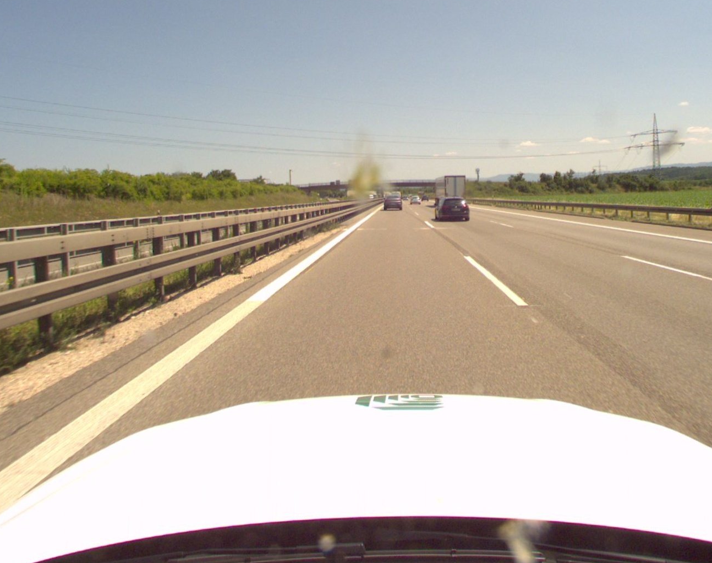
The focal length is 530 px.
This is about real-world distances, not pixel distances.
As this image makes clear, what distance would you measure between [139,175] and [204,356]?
78.5 m

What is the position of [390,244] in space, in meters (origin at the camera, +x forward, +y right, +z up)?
(16.51, 1.11, 1.17)

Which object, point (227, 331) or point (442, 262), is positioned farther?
point (442, 262)

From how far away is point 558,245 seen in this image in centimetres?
1495

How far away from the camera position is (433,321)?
6466 mm

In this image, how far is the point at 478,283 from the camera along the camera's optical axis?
29.7 feet

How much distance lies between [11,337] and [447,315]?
4.99 meters

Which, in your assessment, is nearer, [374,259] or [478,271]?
[478,271]

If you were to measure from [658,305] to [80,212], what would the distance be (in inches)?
2069

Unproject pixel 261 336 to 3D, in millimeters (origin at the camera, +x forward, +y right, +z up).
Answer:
(6082, -1013, -554)

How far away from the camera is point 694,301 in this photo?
7150 millimetres

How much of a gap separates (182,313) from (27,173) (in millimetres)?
49733

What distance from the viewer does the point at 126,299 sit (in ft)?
25.9

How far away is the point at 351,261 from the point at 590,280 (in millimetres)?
5366

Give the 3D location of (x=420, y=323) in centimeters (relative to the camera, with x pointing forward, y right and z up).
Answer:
(637, 77, -46)

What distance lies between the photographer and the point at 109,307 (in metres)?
8.24

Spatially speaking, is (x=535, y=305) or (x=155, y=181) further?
(x=155, y=181)

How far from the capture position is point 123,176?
2549 inches

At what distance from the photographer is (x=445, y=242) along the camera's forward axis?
16.7 metres

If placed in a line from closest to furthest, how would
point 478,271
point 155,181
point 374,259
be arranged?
1. point 478,271
2. point 374,259
3. point 155,181

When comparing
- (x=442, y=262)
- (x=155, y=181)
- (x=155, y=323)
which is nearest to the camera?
(x=155, y=323)

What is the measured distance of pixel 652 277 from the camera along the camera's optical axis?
919 centimetres

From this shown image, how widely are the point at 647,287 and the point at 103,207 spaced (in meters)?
56.0
